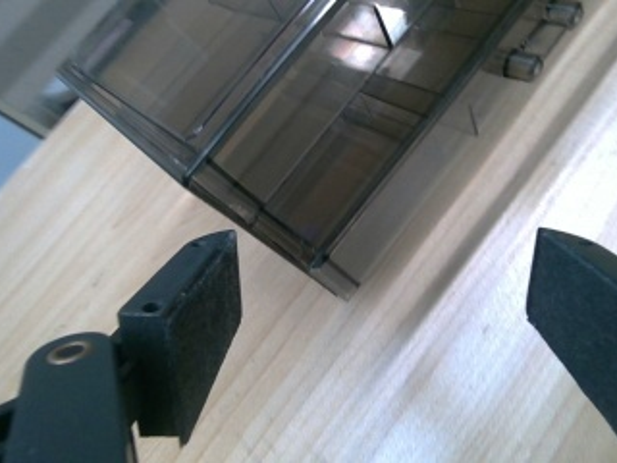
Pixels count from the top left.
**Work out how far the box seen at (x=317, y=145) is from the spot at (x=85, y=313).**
Measured in 3D, the distance from the box seen at (x=317, y=145) to the spot at (x=85, y=313) is 21.2 cm.

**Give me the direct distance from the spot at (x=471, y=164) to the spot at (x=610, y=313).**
The spot at (x=471, y=164) and the spot at (x=610, y=313) are 13.2 cm apart.

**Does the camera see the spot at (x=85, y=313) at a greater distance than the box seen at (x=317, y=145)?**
yes

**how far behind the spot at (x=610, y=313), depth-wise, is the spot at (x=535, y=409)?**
The front-to-back separation from the spot at (x=610, y=313) back to the spot at (x=535, y=409) is 7.0 cm.

